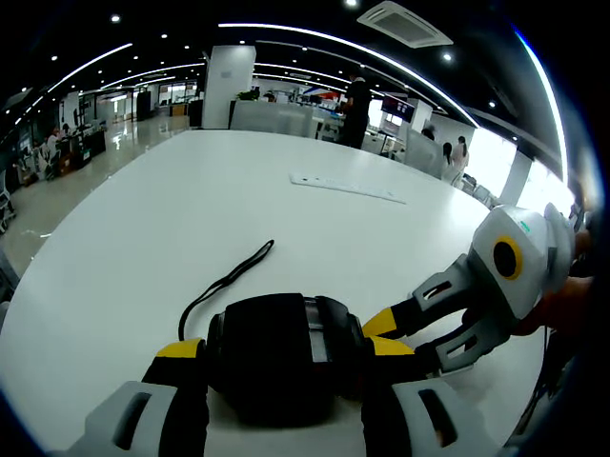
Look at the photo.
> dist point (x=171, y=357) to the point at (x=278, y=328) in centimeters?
5.6 centimetres
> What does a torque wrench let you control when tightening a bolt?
How much turning force is applied
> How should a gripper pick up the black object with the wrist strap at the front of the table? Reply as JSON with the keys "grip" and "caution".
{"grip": "Close the jaws gently on both sides of the body and lift it straight up", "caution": "Keep the loose strap from snagging on the fingers"}
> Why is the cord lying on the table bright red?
The cord lying on the table is black, not red.
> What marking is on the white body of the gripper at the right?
It has a black circle with a yellow ring around it.
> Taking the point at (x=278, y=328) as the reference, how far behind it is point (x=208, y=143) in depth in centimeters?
48.9 centimetres
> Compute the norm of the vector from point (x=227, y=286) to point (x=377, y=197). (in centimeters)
39.2 centimetres
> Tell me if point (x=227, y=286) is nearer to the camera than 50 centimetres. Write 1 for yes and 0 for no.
1
